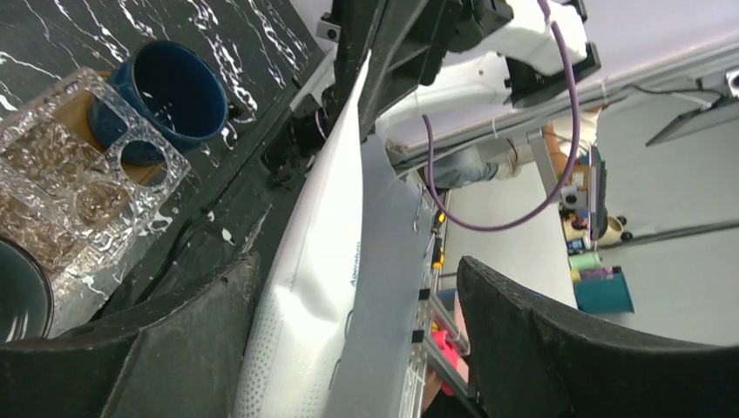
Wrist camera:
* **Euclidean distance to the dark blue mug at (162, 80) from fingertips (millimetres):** 315
